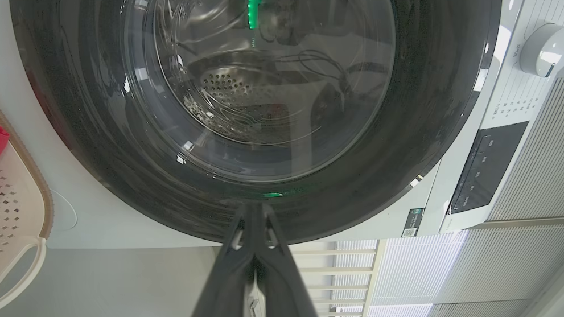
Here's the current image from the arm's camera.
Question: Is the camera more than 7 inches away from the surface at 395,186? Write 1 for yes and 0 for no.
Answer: 1

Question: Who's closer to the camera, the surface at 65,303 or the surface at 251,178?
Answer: surface at 251,178

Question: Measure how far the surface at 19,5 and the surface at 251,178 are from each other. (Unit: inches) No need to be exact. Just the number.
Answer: 12

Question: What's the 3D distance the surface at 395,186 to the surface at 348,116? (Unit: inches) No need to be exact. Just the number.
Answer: 4

